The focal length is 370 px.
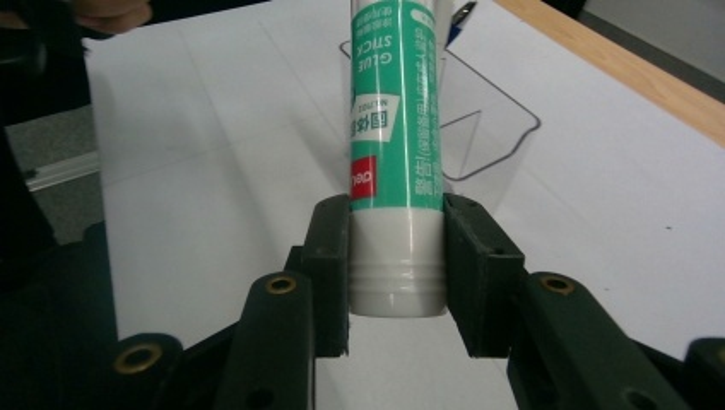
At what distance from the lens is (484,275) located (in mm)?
74

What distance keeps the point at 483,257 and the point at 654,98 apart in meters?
0.457

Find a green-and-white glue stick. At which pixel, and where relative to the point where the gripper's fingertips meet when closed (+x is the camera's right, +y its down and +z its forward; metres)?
(394,128), offset (-0.001, -0.026, -0.018)

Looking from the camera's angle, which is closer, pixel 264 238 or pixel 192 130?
pixel 264 238

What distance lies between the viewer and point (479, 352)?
78mm

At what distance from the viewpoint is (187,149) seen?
0.332 meters

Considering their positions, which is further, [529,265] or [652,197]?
[652,197]

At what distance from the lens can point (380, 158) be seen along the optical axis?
93 millimetres

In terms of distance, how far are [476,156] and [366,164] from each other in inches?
7.29

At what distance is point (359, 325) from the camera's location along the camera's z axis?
0.236 meters

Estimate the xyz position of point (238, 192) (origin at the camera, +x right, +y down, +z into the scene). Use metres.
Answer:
(-0.100, -0.010, 0.302)

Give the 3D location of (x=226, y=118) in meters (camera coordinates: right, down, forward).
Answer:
(-0.130, -0.083, 0.357)

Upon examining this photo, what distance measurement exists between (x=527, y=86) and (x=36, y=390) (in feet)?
1.548

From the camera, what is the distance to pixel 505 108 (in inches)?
8.63

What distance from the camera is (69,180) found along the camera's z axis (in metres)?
1.149

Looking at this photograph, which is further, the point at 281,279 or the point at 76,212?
the point at 76,212

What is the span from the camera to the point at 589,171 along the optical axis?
31.4 centimetres

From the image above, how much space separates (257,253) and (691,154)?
1.243ft
